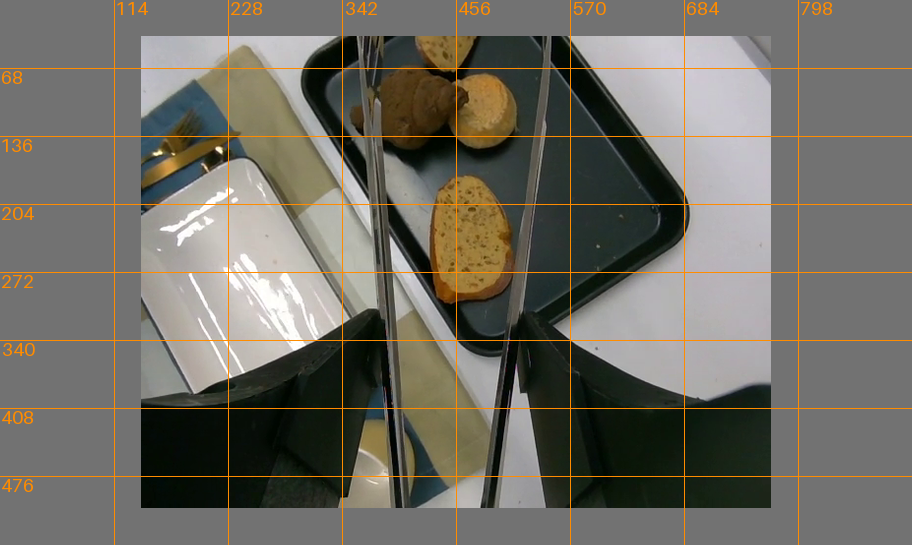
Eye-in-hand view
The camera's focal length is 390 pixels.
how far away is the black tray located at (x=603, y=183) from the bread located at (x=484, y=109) About 133mm, straight-line.
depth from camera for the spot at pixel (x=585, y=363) That's 92mm.
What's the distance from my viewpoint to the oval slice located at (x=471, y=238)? The oval slice located at (x=471, y=238) sits about 339mm away.
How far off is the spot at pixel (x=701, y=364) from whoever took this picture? Somewhere near 346mm.
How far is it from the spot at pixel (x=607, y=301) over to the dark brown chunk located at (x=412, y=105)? Straight line: 246mm.
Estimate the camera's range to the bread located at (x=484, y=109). It's roughly 339mm from the lens.
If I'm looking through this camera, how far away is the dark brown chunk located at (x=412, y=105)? Its depth is about 329mm.
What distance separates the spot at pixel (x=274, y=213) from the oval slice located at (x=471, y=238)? It comes to 187mm.
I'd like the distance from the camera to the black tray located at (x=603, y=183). Roughly 368mm from the viewpoint.
